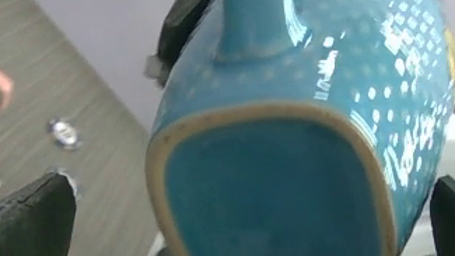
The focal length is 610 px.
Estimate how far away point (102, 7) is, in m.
0.76
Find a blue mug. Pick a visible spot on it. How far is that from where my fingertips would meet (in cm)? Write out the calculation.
Where the fingertips would meet: pixel (260, 189), depth ≈ 14.9 cm
Blue mug: pixel (300, 137), depth ≈ 11.0 cm
Ahead = object depth − fingertip depth = 11.0 − 14.9 = -3.9 cm
Right of the fingertips ≈ 0.8 cm
Down from the fingertips ≈ -1.4 cm
Total distance = √(ahead² + right² + down²) = √((-3.9)² + 0.8² + (-1.4)²) = 4.2 cm
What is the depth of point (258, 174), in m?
0.11
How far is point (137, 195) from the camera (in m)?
0.68
